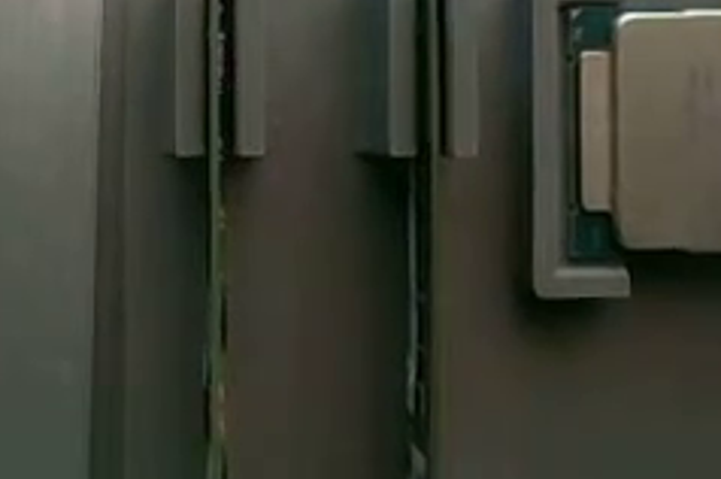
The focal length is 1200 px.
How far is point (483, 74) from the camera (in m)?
0.223
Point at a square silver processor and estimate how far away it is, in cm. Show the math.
Location: (719, 162)
Opposite edges: (705, 13), (705, 250)
Size in the image = 250 - 13 = 237 px
Physical size ≈ 4.2 cm
Depth = focal length * physical size / size in the image = 1200 * 4.2 / 237 = 21.3 cm
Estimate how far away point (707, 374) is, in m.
0.224
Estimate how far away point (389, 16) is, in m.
0.203
